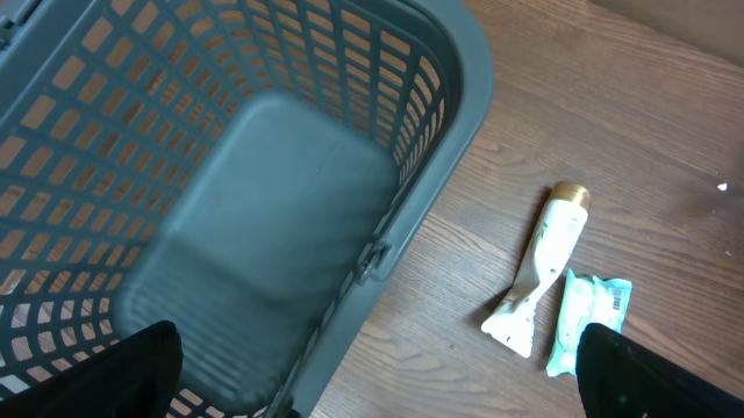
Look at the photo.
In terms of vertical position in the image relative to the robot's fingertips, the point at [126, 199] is further up.
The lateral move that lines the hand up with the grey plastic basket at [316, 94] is 2.7 inches to the left.
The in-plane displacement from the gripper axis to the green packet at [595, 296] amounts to 10.1 inches to the right and 8.3 inches down.
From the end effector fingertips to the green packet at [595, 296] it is 17.0 inches.
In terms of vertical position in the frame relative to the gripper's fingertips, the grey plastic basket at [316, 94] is further up.
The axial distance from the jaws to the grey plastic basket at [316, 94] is 15.7 inches.
